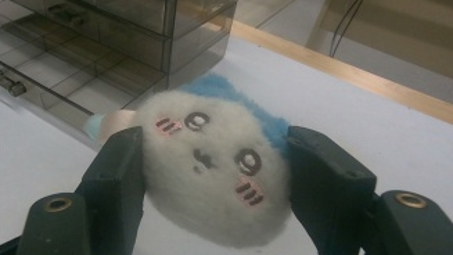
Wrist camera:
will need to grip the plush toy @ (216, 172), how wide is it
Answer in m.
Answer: 0.046 m
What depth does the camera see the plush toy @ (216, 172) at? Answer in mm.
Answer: 91 mm
